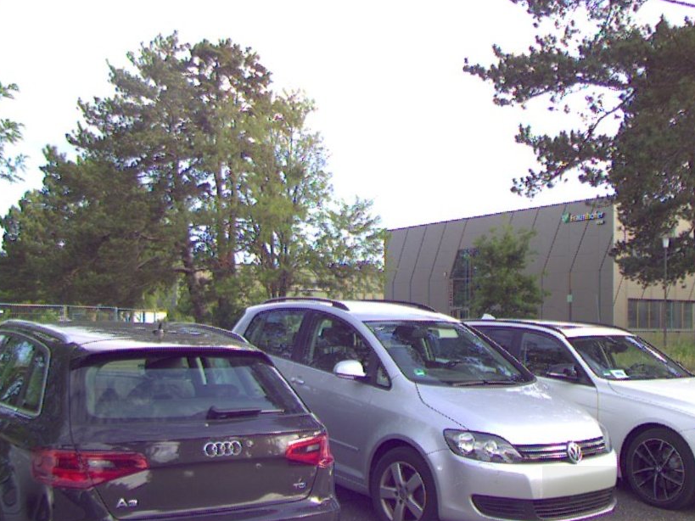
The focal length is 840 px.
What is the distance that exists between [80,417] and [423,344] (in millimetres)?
4661

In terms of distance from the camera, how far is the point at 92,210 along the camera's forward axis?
44.9m

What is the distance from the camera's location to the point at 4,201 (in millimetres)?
72566

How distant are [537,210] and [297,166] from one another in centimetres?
2539

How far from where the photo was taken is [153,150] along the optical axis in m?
57.6

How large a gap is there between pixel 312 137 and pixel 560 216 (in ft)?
83.5

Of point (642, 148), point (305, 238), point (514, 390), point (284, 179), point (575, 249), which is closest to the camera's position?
point (514, 390)

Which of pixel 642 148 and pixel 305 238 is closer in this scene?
pixel 642 148

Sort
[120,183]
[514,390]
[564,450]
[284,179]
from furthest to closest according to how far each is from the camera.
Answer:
[120,183] > [284,179] > [514,390] > [564,450]

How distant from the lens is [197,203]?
44.1 metres

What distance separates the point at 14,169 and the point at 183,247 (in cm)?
4485

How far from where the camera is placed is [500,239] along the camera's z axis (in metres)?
50.4

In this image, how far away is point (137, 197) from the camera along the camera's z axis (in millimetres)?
45586

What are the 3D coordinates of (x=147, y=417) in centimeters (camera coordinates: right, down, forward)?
(-90, 68, 370)

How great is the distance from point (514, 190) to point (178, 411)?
18.8 m

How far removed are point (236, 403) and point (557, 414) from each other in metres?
2.86

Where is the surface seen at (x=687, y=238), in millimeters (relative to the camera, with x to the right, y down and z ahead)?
(18954, -1143, 47148)

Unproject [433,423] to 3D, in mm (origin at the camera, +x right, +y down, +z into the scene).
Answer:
(580, 1067, 5638)

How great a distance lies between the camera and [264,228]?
44195 mm

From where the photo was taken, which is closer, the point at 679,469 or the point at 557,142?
the point at 679,469

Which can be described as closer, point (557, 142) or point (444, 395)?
point (444, 395)

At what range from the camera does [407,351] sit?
7.72 metres

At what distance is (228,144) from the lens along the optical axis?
5121 centimetres
